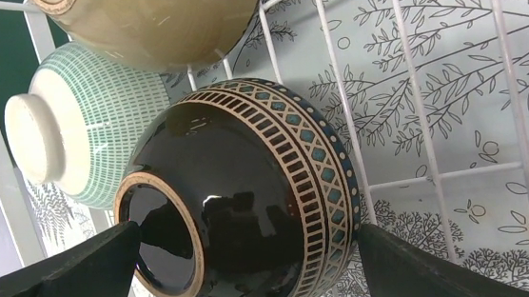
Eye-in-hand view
The tan bowl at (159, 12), left or right of the fingertips, and how much?
1. right 3.2 centimetres 2. left 3.2 centimetres
=> 2. left 3.2 centimetres
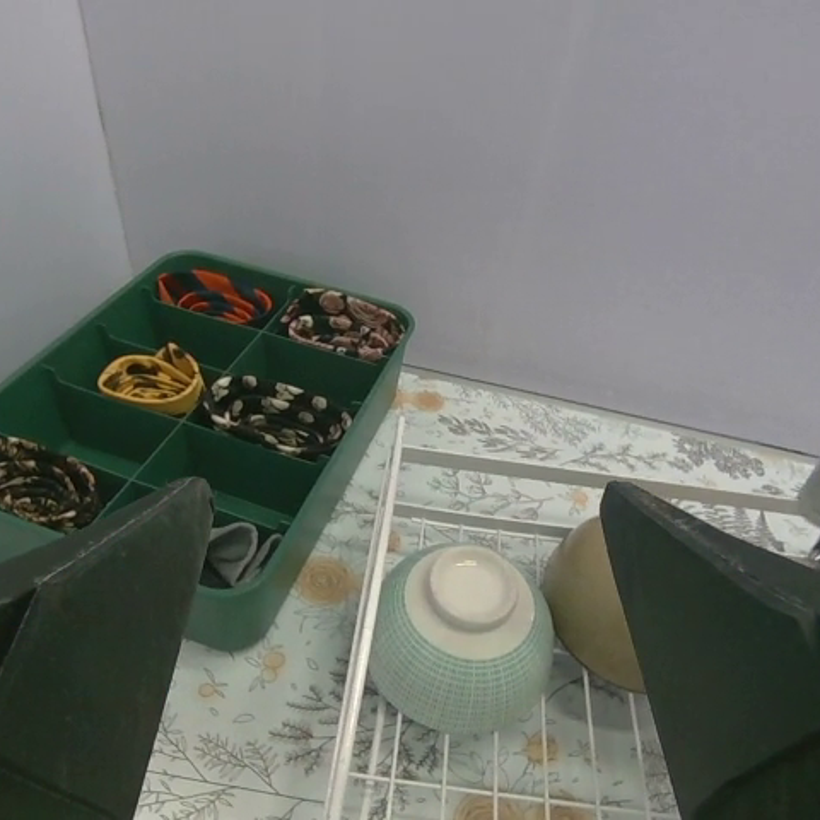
The tan bowl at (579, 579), left or right of the fingertips, and how much?
1. right 9.7 centimetres 2. left 9.7 centimetres
=> 1. right 9.7 centimetres
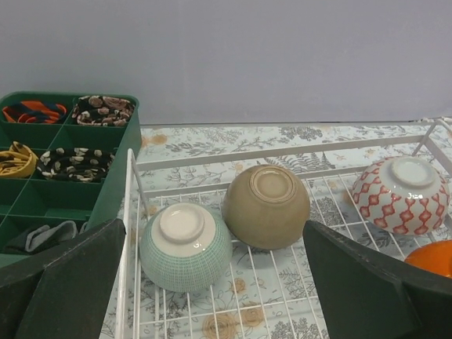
The tan bowl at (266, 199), left or right of the fingertips, and how much?
1. right 5.6 centimetres 2. left 5.6 centimetres
=> 1. right 5.6 centimetres
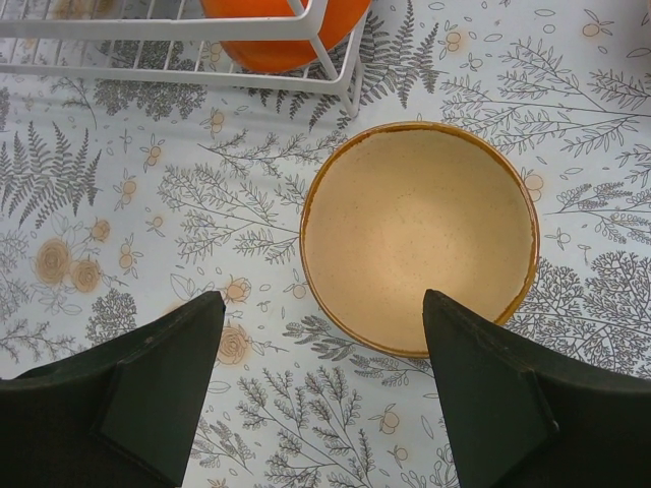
The tan bowl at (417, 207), left or right of the fingertips, and how much?
1. right 5.1 centimetres 2. left 5.1 centimetres
=> 1. right 5.1 centimetres
